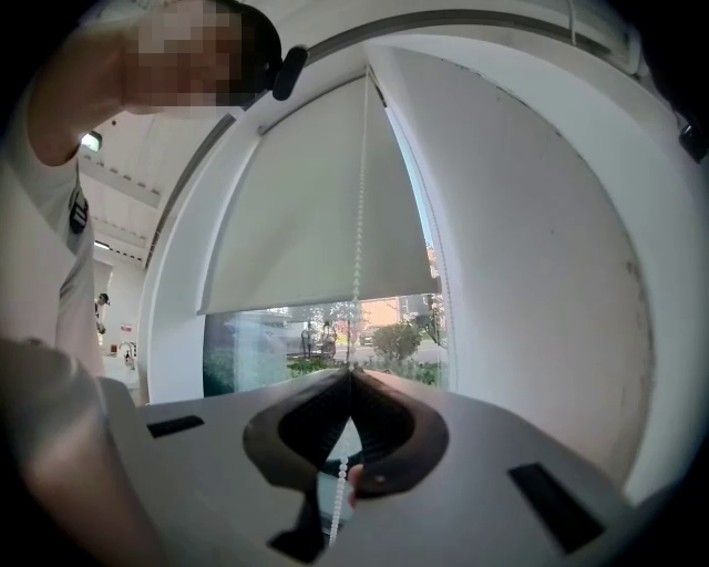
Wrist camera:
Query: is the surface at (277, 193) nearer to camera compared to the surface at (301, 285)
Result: no
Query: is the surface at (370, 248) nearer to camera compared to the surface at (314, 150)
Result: yes
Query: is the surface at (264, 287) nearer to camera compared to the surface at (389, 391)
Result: no
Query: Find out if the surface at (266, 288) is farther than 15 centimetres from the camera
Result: yes
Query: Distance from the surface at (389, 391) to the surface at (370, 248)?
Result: roughly 23 centimetres
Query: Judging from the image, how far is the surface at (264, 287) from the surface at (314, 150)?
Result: roughly 42 centimetres
